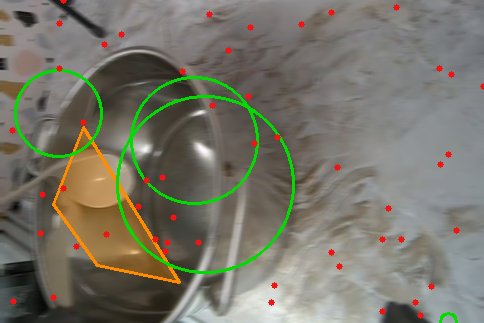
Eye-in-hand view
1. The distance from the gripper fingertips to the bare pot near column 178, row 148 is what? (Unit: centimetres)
40.5 cm.
